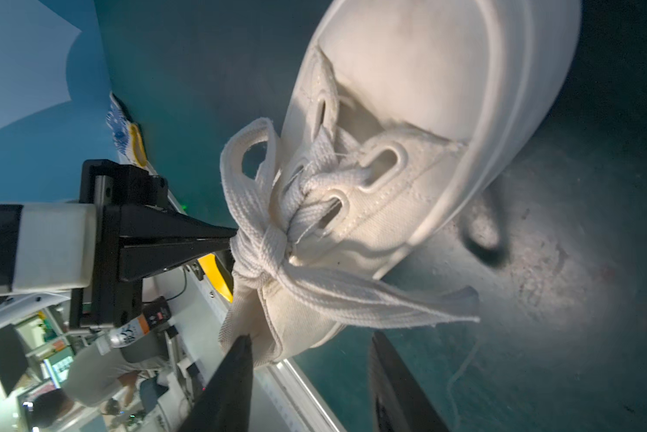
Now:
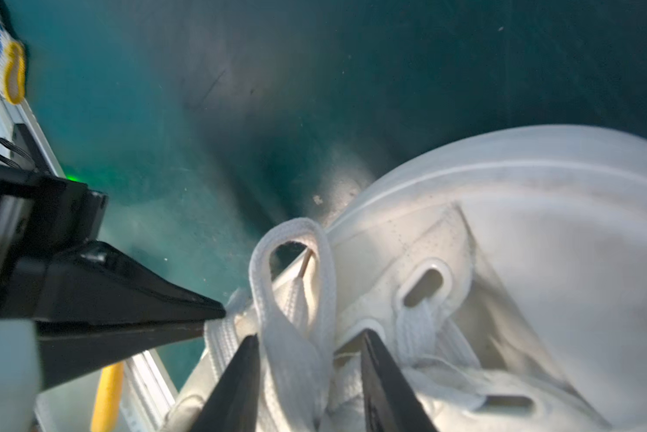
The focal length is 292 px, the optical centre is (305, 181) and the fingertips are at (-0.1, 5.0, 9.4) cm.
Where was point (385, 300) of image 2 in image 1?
[309, 142]
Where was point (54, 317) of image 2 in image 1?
[130, 234]
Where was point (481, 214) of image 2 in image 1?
[325, 40]
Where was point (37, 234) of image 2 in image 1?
[120, 196]
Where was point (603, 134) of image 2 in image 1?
out of view
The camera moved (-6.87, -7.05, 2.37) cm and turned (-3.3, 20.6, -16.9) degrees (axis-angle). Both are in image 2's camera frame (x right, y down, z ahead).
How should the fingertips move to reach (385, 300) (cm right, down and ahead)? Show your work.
Same point in image 1: (309, 142)
Lens distortion: small
Without the rotation = (309, 142) rotated by (3.3, -20.6, 16.9) degrees = (216, 109)
Shift in y = 109 - 300 = -191 px
Pixels from centre = 109 - 181 = -72 px
Depth = (focal length * move down - pixels from centre * move ahead) / shift = (292 * (-7.05) - (-72) * 2.37) / (-191) = (-2058.6 - (-170.64)) / (-191) = -1887.96 / (-191) = 9.9 cm
Right of the camera: about 2.7 cm
Down from the camera: about 3.8 cm
Offset = (right, down, depth) - fingertips = (2.7, 3.8, 9.9) - (-0.1, 5.0, 9.4) = (2.8, -1.2, 0.5) cm
Would the fingertips close on that exact spot? maybe
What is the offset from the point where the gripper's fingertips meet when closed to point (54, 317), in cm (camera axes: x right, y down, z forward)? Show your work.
Same point in image 1: (130, 234)
Lens distortion: small
Without the rotation = (130, 234) rotated by (3.3, -20.6, 16.9) degrees = (-70, 141)
Shift in y = 141 - 317 = -176 px
Pixels from centre = 141 - 181 = -40 px
Depth = (focal length * move down - pixels from centre * move ahead) / shift = (292 * (-7.05) - (-40) * 2.37) / (-176) = (-2058.6 - (-94.8)) / (-176) = -1963.8 / (-176) = 11.2 cm
Right of the camera: about -9.6 cm
Down from the camera: about 4.9 cm
Offset = (right, down, depth) - fingertips = (-9.6, 4.9, 11.2) - (-0.1, 5.0, 9.4) = (-9.5, -0.1, 1.8) cm
Would the fingertips close on that exact spot? no
